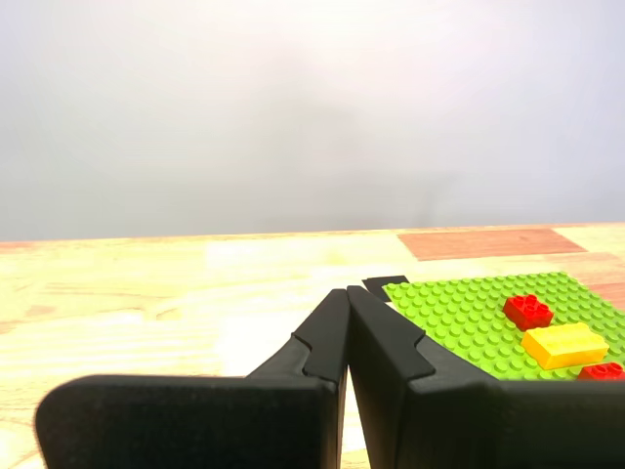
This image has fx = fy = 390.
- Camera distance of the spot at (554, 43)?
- Somewhere near 102.3 centimetres.
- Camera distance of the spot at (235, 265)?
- Somewhere near 45.0 centimetres.
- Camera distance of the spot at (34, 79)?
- Somewhere near 80.4 centimetres.
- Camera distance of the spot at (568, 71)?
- Somewhere near 106.9 centimetres.
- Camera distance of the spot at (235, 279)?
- Somewhere near 42.3 centimetres.
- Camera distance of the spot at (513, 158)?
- Somewhere near 116.2 centimetres.
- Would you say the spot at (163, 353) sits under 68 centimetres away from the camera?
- yes
